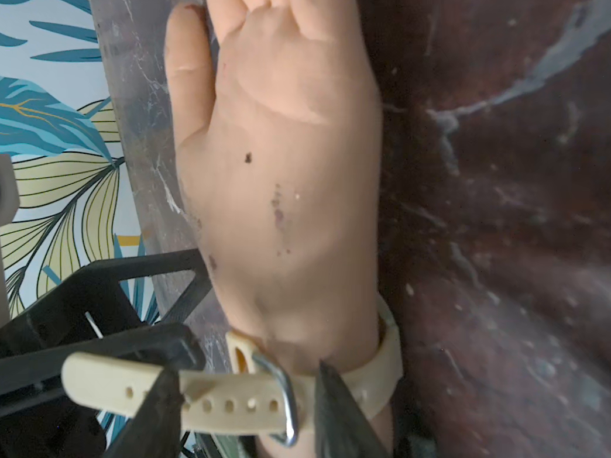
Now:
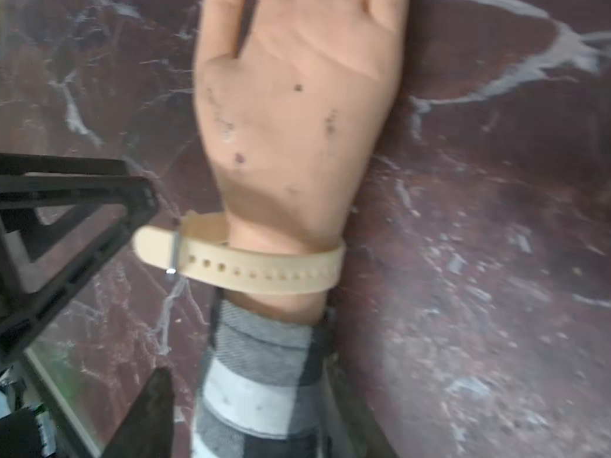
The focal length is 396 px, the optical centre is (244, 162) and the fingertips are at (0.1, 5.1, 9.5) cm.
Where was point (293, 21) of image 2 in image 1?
[234, 68]
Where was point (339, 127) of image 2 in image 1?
[287, 210]
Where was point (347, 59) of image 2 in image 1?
[281, 105]
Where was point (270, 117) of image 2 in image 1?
[227, 206]
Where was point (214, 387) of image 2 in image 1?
out of view
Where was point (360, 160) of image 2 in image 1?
[363, 237]
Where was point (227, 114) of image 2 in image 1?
[195, 208]
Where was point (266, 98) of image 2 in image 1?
[222, 181]
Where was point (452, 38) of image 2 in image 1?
out of view
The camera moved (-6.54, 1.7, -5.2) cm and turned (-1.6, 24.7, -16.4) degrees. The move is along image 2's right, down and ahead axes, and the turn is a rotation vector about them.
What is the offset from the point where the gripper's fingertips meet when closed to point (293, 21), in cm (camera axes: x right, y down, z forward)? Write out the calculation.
Same point in image 1: (234, 68)
Lens distortion: small
With the camera's turn undone = (234, 68) rotated by (1.6, -24.7, 16.4) degrees = (85, 21)
Disparity in x = 85 − 293 = -208 px
Pixels from centre = 85 − 244 = -159 px
Depth = (focal length × move right − pixels from centre × move ahead) ÷ disparity = (396 × (-6.54) − (-159) × (-5.2)) ÷ (-208) = (-2589.84 − 826.8) ÷ (-208) = -3416.64 ÷ (-208) = 16.4 cm
Right of the camera ≈ 2.0 cm
Down from the camera ≈ -5.5 cm
From the fingertips = (right, down, depth) − fingertips = (2.0, -5.5, 16.4) − (0.1, 5.1, 9.5) = (1.9, -10.6, 6.9) cm
Would the fingertips close on that exact spot? no
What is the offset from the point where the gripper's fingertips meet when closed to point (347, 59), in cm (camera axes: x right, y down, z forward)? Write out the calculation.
Same point in image 1: (281, 105)
Lens distortion: small
With the camera's turn undone = (281, 105) rotated by (1.6, -24.7, 16.4) degrees = (125, 79)
Disparity in x = 125 − 347 = -222 px
Pixels from centre = 125 − 244 = -119 px
Depth = (focal length × move right − pixels from centre × move ahead) ÷ disparity = (396 × (-6.54) − (-119) × (-5.2)) ÷ (-222) = (-2589.84 − 618.8) ÷ (-222) = -3208.64 ÷ (-222) = 14.5 cm
Right of the camera ≈ 3.8 cm
Down from the camera ≈ -3.5 cm
From the fingertips = (right, down, depth) − fingertips = (3.8, -3.5, 14.5) − (0.1, 5.1, 9.5) = (3.7, -8.6, 5.0) cm
Would the fingertips close on that exact spot? no
